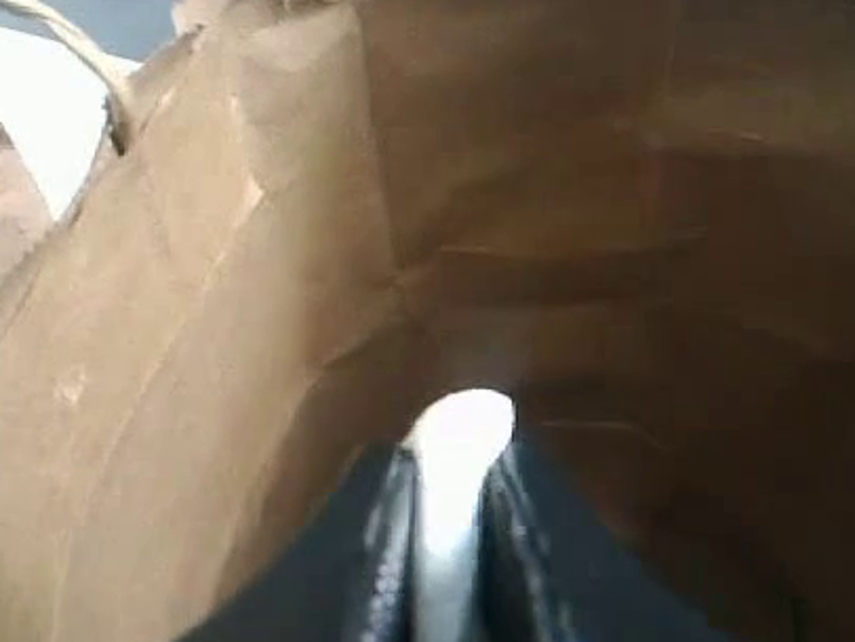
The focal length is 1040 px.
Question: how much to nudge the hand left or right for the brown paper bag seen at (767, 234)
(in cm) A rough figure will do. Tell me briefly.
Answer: About 8 cm right, I think.

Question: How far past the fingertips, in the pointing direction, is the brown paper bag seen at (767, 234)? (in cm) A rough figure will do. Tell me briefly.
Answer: 14 cm along the approach axis.

